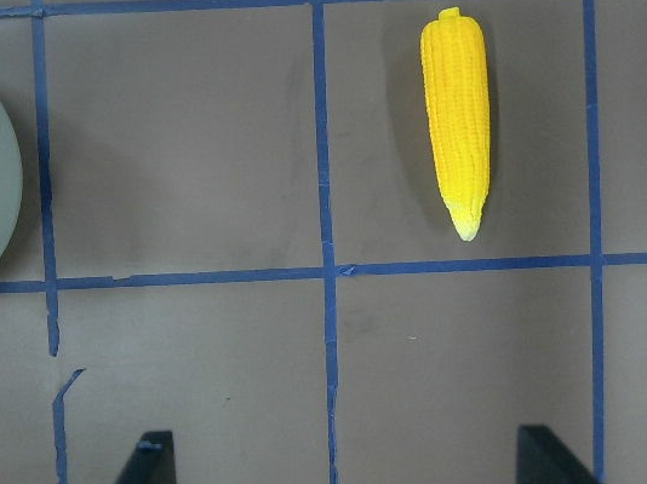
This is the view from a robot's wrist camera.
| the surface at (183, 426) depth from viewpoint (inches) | 19 |
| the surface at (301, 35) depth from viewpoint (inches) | 19 |
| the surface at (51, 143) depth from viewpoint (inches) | 19 |
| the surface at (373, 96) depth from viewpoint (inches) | 19 |
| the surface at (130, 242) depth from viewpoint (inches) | 19 |
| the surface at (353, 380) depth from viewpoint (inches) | 20 |
